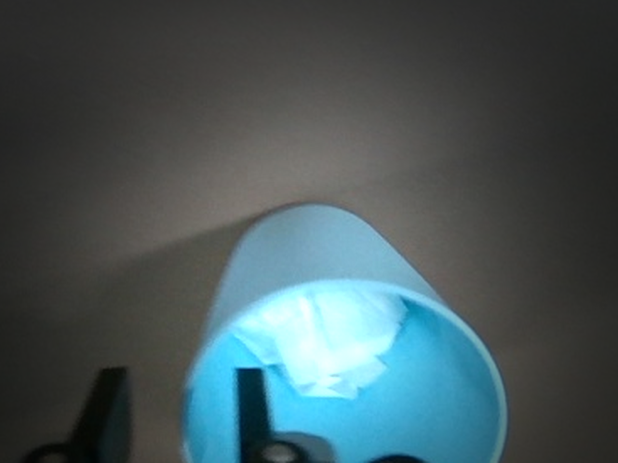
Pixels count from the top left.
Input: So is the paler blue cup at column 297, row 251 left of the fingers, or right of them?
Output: Right.
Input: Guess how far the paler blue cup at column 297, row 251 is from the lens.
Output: ~177 mm.
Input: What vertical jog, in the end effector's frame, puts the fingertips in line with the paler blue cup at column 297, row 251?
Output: 34 mm up.
